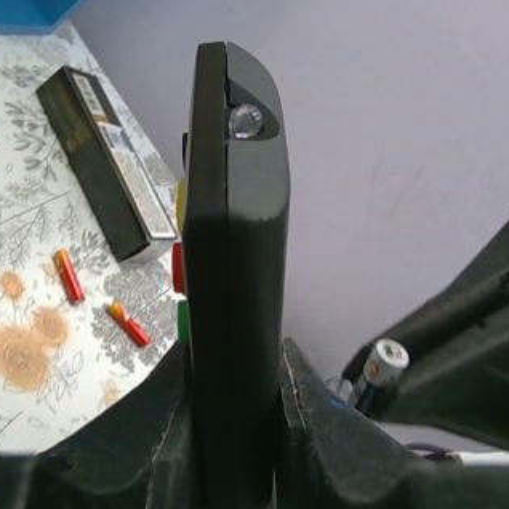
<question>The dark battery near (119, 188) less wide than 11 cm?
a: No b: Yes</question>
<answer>b</answer>
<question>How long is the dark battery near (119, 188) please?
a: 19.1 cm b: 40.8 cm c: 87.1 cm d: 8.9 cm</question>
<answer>a</answer>
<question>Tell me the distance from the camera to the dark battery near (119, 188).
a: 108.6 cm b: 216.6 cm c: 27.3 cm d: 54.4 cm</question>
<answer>d</answer>
